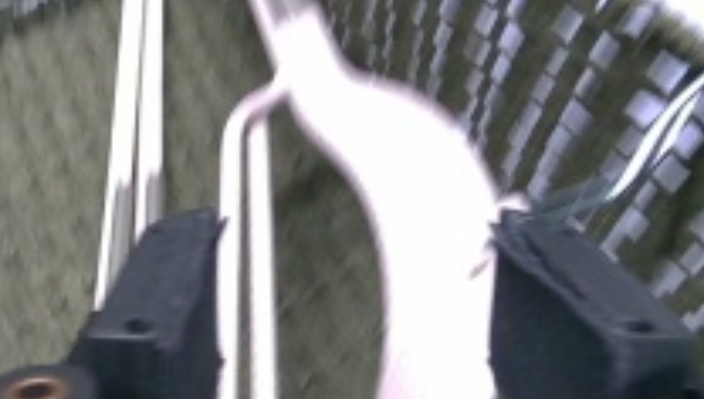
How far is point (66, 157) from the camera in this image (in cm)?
27.3

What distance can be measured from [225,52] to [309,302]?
0.390 feet

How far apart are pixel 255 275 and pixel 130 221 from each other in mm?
52

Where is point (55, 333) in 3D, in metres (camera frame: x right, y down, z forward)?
(-0.098, 0.044, 0.233)

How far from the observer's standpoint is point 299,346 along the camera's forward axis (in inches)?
9.20

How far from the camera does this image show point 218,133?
0.921 ft

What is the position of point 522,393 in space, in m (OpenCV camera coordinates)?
(0.021, 0.024, 0.093)

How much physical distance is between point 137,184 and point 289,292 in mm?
73

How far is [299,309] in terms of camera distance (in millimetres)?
241

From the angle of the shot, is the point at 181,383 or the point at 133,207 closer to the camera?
the point at 181,383

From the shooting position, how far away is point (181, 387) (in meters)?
0.075

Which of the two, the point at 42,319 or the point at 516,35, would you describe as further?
the point at 42,319

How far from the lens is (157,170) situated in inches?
10.64

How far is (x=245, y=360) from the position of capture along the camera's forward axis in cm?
23.1

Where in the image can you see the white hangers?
[411, 241]

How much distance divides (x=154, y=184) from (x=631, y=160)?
0.536 feet

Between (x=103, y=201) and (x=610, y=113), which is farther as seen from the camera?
(x=103, y=201)

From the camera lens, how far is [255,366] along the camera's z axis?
0.229m
